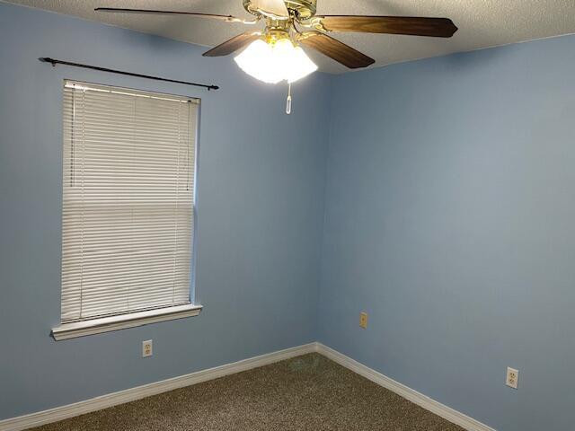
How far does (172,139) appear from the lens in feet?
9.64

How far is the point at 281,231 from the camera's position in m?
3.48

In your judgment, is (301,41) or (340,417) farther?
(340,417)

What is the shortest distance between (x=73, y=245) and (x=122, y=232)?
11.5 inches

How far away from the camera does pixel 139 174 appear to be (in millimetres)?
2838

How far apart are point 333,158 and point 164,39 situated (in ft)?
5.06

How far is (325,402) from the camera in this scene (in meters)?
3.01

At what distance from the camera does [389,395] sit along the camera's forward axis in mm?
3146

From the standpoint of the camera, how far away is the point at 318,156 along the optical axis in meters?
3.64

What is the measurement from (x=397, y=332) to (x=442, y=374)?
15.9 inches

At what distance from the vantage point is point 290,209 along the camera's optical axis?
11.5 feet

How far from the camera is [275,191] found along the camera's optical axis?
3408 mm

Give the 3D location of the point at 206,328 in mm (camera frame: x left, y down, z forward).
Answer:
(564, 782, 3180)

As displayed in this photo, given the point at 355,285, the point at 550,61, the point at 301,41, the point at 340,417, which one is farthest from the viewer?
the point at 355,285

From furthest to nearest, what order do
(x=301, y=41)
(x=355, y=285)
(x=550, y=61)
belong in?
(x=355, y=285) > (x=550, y=61) > (x=301, y=41)

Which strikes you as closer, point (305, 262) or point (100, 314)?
point (100, 314)

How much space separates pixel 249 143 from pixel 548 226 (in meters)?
1.92

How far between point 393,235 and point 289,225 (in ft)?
2.61

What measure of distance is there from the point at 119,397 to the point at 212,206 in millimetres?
1330

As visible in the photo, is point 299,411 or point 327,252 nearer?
point 299,411

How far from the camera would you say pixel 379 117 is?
3.29 metres

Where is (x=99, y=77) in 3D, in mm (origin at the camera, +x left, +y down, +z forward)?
(1061, -777, 2584)

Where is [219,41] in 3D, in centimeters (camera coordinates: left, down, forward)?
(42, -107, 283)
